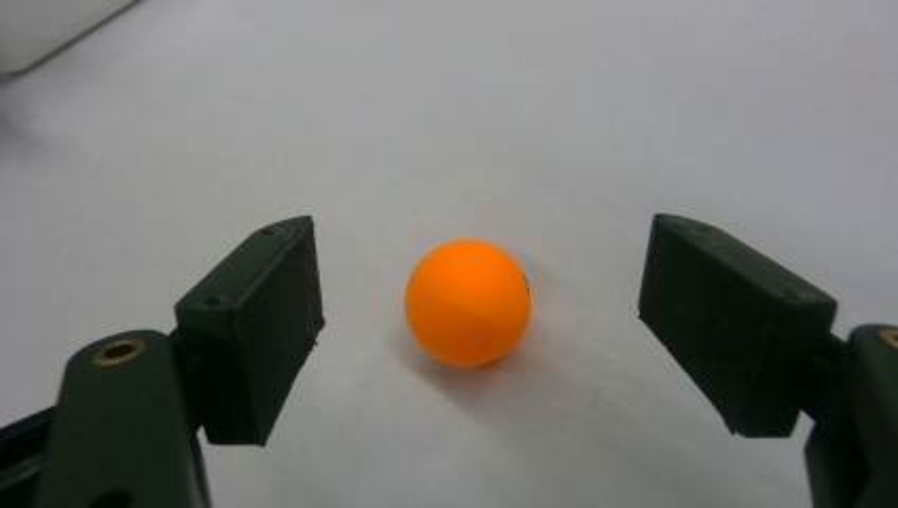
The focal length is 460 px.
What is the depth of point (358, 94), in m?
0.246
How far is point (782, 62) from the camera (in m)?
0.207
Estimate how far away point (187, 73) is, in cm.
28.9
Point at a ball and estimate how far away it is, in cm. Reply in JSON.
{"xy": [469, 303], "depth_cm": 13.3}
